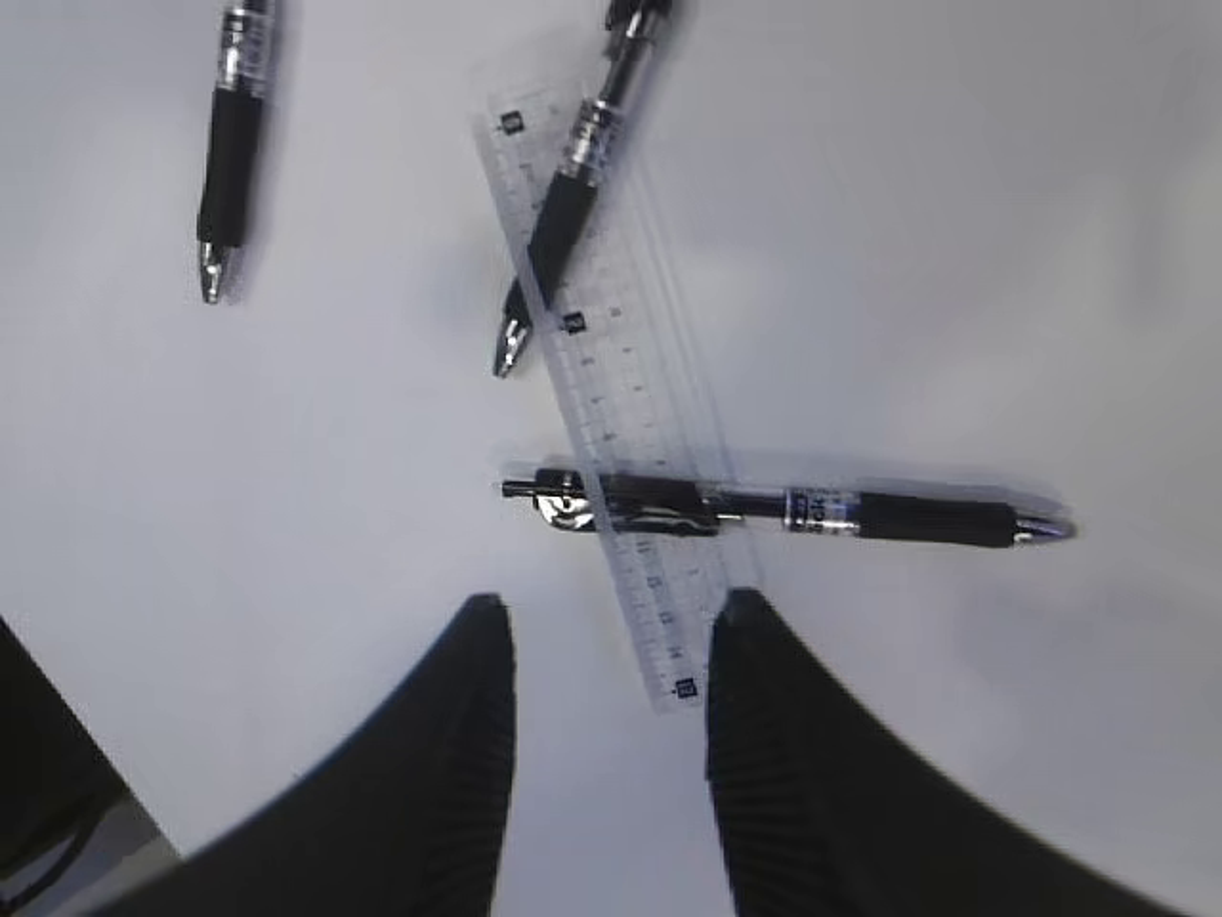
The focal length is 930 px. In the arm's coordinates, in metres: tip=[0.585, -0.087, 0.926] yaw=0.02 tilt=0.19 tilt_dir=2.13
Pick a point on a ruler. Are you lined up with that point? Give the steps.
Ruler: pixel (617, 352)
Spot straight below the gripper: (645, 388)
Offset right in the image ≈ -0.007 m
Offset up in the image ≈ 0.009 m
Image right, in the arm's axes = (cos(yaw), sin(yaw)) = (cos(0.02), sin(0.02)) = (1.000, 0.020)
Image up, in the arm's axes = (-sin(yaw), cos(yaw)) = (-0.020, 1.000)
Move = offset right × image right + offset up × image up = -0.007 × (1.000, 0.020) + 0.009 × (-0.020, 1.000) = (-0.007, 0.009) m
New position = tip + move = (0.585, -0.087) + (-0.007, 0.009) = (0.578, -0.078) m
Length of the move = √((-0.007)² + 0.009²) = 0.011 m
Lined up (within 0.02 m)? 0.011 < 0.02, so yes
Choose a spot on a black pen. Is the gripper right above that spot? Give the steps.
Black pen: pixel (642, 505)
Spot straight below the gripper: (645, 388)
Offset right in the image ≈ 0.000 m
Offset up in the image ≈ -0.029 m
Image right, in the arm's axes = (cos(yaw), sin(yaw)) = (cos(0.02), sin(0.02)) = (1.000, 0.020)
Image up, in the arm's axes = (-sin(yaw), cos(yaw)) = (-0.020, 1.000)
Move = offset right × image right + offset up × image up = 0.000 × (1.000, 0.020) + (-0.029) × (-0.020, 1.000) = (0.001, -0.029) m
New position = tip + move = (0.585, -0.087) + (0.001, -0.029) = (0.586, -0.116) m
Length of the move = √(0.001² + (-0.029)²) = 0.029 m
Lined up (within 0.02 m)? 0.029 ≥ 0.02, so no
